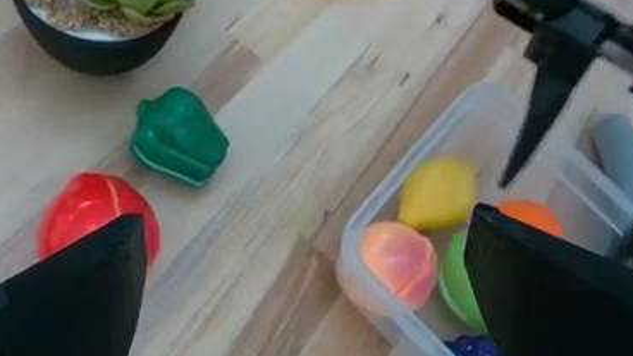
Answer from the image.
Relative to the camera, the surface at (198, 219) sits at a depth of 328 millimetres.
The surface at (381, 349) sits 341 millimetres from the camera.
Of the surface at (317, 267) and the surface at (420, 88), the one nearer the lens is the surface at (317, 267).
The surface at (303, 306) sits 333 millimetres from the camera.
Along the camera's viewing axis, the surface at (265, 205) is 348 millimetres out.
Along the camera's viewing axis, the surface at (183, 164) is 309 millimetres out.
